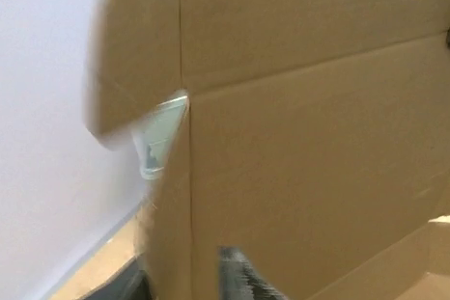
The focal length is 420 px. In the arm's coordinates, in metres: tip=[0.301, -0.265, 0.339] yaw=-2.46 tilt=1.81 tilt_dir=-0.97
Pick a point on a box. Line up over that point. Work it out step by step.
Box: pixel (355, 131)
Where the gripper would land: (190, 253)
Offset right in the image ~ 0.083 m
Offset up in the image ~ 0.088 m
Image right, in the arm's axes = (cos(yaw), sin(yaw)) = (cos(-2.46), sin(-2.46)) = (-0.777, -0.630)
Image up, in the arm's axes = (-sin(yaw), cos(yaw)) = (0.630, -0.777)
Move = offset right * image right + offset up * image up = 0.083 * (-0.777, -0.630) + 0.088 * (0.630, -0.777) = (-0.009, -0.121) m
Target = tip + move = (0.301, -0.265) + (-0.009, -0.121) = (0.292, -0.386) m
Distance to move = sqrt((-0.009)**2 + (-0.121)**2) = 0.121 m
Lined up before moving (within 0.02 m)? 0.121 >= 0.02, so no
